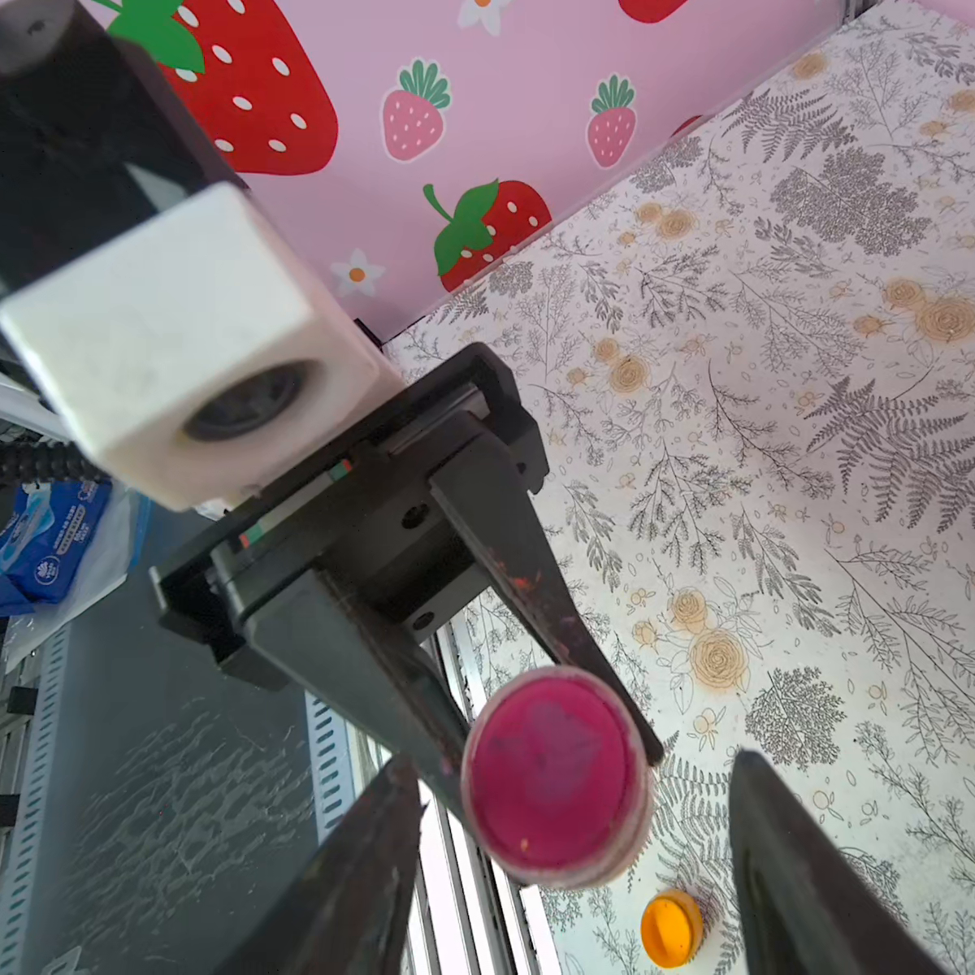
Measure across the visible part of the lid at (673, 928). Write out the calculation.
Actual size ≈ 3.9 cm
Opposite edges: (641, 939), (703, 919)
Size in pixels = sqrt((703 - 641)^2 + (939 - 919)^2) = 65 px
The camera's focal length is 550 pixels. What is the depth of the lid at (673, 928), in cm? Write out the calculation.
Depth = focal length * actual size / size in pixels = 550 * 3.9 / 65 = 33.0 cm
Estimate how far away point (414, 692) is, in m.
0.115
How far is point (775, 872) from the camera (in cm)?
7.4
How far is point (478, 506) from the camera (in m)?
0.125
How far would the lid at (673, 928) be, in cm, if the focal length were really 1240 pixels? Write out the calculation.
Depth = focal length * actual size / size in pixels = 1240 * 3.9 / 65 = 74.4 cm
